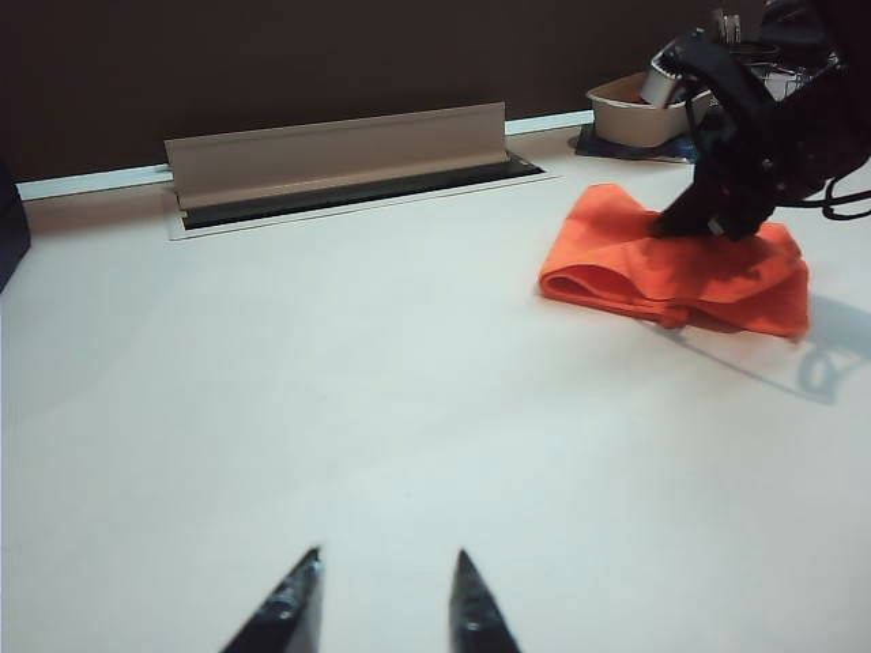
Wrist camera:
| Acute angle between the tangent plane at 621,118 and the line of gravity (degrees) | 21 |
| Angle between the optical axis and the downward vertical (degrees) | 57 |
